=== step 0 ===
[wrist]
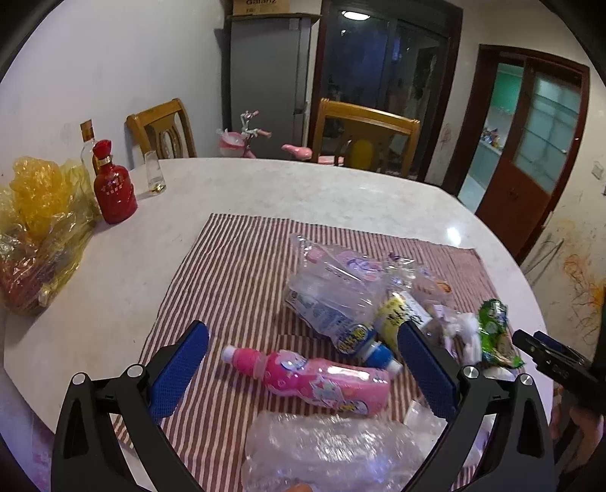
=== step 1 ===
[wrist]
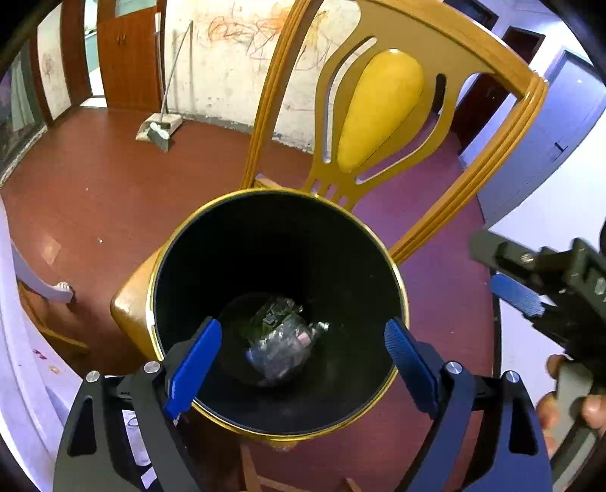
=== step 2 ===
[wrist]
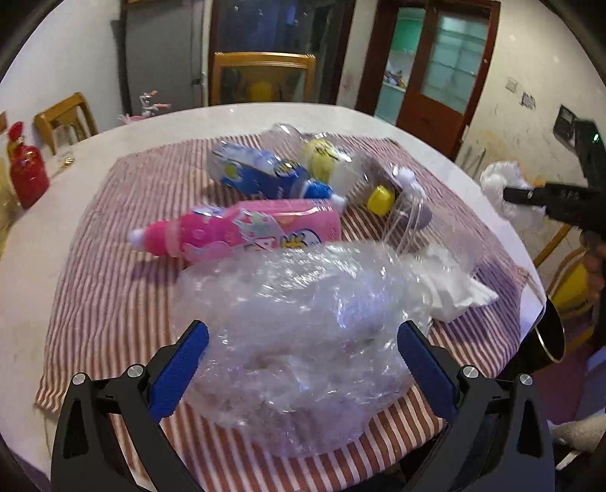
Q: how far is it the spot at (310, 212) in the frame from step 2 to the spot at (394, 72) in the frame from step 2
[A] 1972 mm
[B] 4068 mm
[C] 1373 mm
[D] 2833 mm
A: B
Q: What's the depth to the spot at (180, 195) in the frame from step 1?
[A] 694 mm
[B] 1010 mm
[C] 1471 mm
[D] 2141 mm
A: B
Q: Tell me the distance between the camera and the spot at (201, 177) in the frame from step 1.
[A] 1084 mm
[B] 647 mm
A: A
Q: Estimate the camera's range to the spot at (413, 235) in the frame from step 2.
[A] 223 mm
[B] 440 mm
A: A
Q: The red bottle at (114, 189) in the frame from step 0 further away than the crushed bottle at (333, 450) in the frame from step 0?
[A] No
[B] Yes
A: B
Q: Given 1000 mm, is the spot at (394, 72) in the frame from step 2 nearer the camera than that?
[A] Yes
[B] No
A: B
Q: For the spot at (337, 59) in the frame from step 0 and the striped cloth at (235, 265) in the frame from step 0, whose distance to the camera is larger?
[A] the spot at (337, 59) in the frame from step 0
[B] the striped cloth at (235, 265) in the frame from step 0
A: A
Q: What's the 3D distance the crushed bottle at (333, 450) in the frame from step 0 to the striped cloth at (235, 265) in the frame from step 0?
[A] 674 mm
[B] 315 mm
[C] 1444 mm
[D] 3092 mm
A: B
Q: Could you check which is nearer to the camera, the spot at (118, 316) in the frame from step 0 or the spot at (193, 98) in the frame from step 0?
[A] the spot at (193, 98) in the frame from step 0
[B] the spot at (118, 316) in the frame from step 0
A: B
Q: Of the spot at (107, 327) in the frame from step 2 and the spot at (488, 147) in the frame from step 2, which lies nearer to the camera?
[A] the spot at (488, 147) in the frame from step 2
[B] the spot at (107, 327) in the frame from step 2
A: B
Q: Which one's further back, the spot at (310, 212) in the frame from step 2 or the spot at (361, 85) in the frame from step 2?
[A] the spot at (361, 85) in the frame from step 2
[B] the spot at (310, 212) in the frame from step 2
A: A
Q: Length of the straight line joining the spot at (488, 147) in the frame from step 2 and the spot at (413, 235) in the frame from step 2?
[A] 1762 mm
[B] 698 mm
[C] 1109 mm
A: A
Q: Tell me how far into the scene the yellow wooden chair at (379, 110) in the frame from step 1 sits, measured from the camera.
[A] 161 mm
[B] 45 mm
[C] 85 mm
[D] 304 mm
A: D
